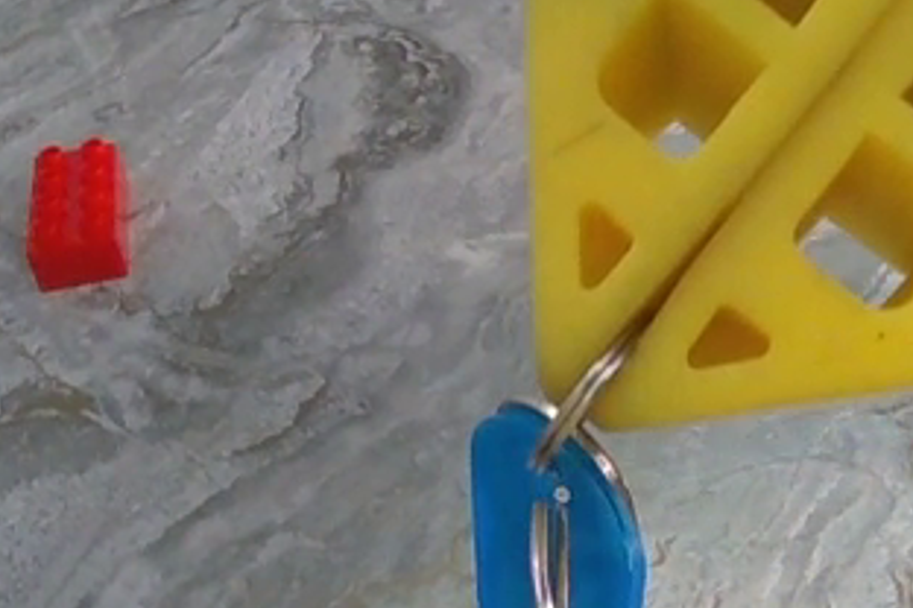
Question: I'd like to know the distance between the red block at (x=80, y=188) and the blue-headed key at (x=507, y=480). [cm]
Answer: It comes to 37.4 centimetres.

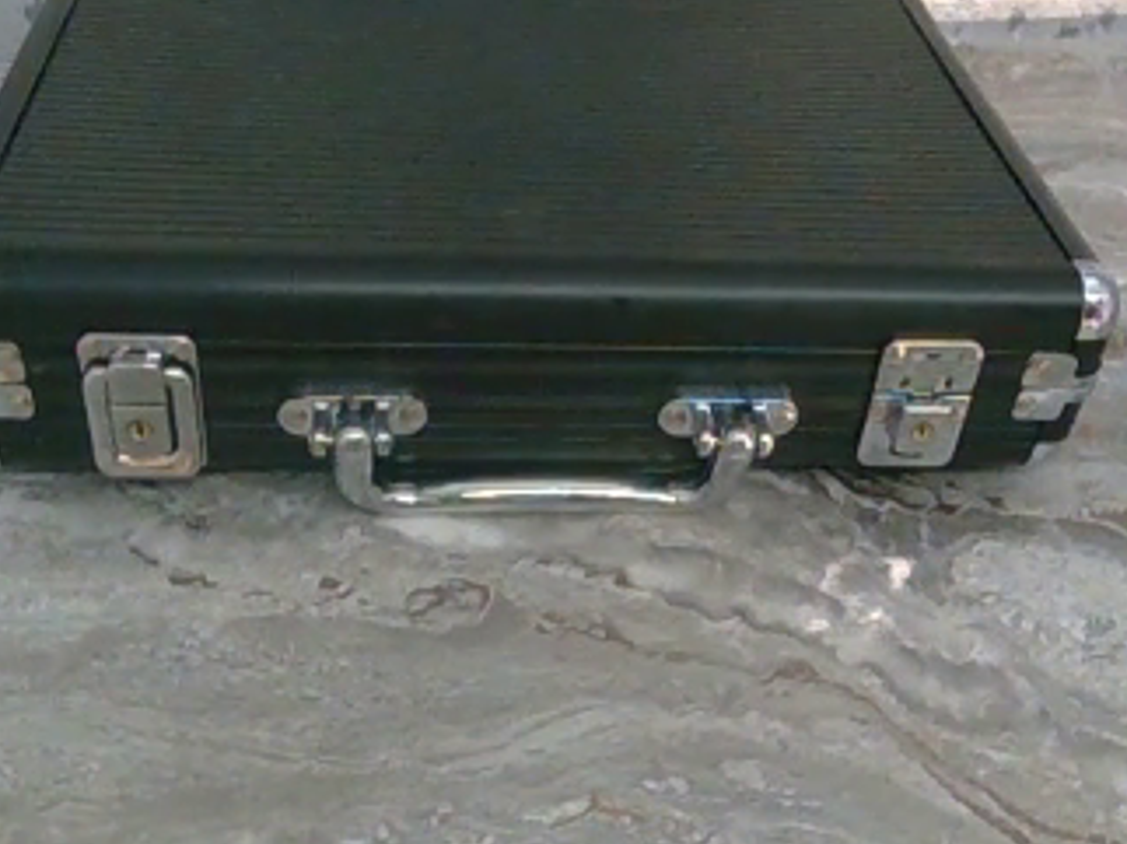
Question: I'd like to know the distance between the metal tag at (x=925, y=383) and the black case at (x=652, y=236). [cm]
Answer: It comes to 8.0 centimetres.

